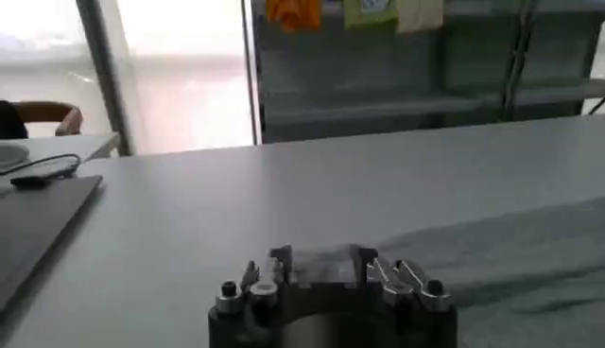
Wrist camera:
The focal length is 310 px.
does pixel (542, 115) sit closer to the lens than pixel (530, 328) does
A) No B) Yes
A

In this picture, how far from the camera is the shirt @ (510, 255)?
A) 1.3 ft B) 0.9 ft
B

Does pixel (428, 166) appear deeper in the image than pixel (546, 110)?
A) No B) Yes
A

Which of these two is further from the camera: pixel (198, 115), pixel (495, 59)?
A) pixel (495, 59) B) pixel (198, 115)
B

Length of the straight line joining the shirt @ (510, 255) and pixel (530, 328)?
0.3 ft

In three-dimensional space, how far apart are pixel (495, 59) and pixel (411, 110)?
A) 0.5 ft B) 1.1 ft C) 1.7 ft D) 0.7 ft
C

